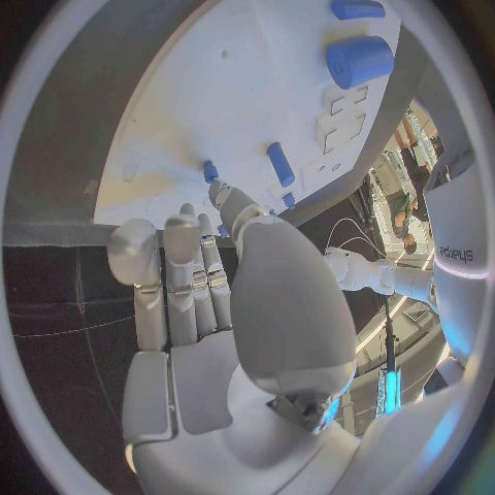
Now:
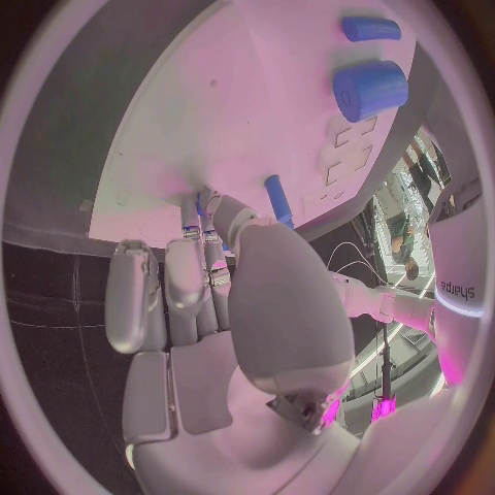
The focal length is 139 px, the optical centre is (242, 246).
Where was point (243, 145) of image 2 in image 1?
[247, 115]
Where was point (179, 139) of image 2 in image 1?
[189, 109]
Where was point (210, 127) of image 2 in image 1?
[218, 97]
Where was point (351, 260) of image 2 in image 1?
[350, 236]
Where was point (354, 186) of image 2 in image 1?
[350, 157]
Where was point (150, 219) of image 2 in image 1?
[156, 196]
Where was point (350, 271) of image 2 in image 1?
[350, 246]
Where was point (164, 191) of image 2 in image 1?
[172, 164]
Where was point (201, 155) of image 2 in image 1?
[208, 124]
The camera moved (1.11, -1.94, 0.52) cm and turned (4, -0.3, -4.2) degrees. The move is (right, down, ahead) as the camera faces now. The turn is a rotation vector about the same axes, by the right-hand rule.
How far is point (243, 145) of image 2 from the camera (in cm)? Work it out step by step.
Match in image 1: (247, 115)
Lens distortion: too large to triangulate
Estimated depth ≈ 10.7 cm
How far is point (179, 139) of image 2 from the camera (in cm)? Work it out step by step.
Match in image 1: (189, 109)
Lens distortion: too large to triangulate
Estimated depth ≈ 8.4 cm
